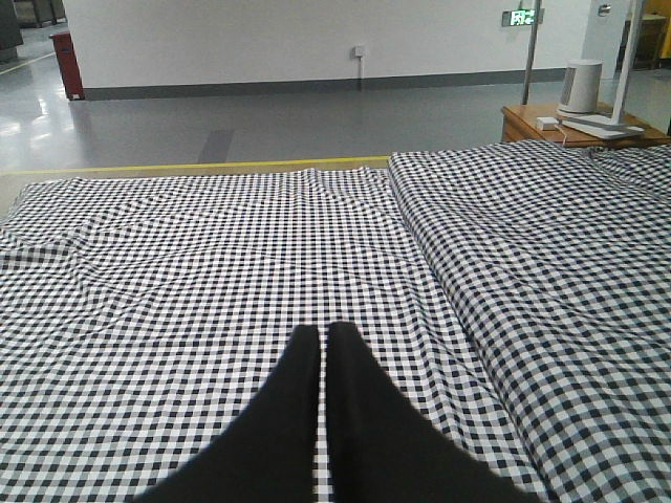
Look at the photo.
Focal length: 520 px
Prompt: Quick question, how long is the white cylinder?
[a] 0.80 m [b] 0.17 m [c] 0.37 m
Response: [b] 0.17 m

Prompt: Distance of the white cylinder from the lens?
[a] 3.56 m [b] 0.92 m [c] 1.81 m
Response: [c] 1.81 m

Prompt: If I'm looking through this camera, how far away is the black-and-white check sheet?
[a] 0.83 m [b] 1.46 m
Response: [a] 0.83 m

